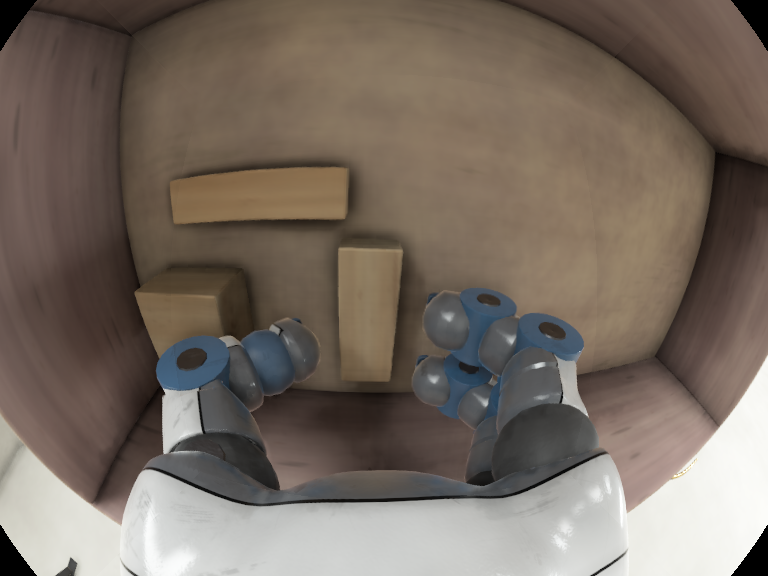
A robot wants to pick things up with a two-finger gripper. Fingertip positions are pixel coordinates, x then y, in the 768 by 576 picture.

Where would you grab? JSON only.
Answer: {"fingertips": [[318, 310], [417, 313]]}

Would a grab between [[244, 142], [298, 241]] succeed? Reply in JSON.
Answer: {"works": true}

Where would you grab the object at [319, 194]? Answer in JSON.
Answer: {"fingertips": [[254, 143], [258, 241]]}

